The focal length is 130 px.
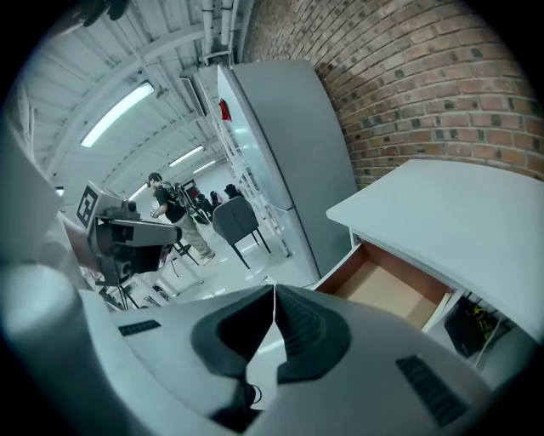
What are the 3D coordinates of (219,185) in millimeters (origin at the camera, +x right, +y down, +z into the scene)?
(-1727, -1213, 3970)

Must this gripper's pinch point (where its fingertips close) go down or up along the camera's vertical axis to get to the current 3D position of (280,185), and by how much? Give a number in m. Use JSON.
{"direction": "up", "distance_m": 0.237}

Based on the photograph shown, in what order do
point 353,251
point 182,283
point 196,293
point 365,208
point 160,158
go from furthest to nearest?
point 160,158 > point 182,283 > point 196,293 > point 353,251 > point 365,208

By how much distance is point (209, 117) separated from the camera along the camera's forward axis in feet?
8.889

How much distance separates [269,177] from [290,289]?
63.3cm

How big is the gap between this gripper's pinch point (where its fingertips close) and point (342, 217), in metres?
0.275

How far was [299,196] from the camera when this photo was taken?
0.683 meters

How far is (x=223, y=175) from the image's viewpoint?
3922 millimetres

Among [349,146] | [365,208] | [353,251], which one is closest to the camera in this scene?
[365,208]

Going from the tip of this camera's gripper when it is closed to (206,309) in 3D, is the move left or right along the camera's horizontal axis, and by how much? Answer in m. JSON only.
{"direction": "left", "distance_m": 0.030}

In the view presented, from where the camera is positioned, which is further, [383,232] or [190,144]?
[190,144]

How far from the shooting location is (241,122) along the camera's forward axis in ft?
1.837

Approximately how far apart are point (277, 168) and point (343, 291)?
600 mm

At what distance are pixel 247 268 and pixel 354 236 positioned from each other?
4.692 ft

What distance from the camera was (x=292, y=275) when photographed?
1.184 meters

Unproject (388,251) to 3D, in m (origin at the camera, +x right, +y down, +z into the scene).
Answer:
(0.300, 0.077, 0.261)

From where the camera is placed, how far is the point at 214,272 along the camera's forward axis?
5.836 feet

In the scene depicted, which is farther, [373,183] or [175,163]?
[175,163]

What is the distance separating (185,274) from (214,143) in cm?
388.2

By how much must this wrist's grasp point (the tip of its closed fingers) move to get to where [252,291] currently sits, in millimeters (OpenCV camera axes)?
(-8, 2, -13)

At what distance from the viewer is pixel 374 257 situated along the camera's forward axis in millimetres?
352

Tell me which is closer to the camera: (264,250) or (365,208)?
(365,208)

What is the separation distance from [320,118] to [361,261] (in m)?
0.765

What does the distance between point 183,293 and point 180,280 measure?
47.2 centimetres

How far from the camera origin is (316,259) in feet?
2.780

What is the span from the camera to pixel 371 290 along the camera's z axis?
0.320 metres

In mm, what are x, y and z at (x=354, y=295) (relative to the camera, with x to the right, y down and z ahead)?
(273, 244, 346)
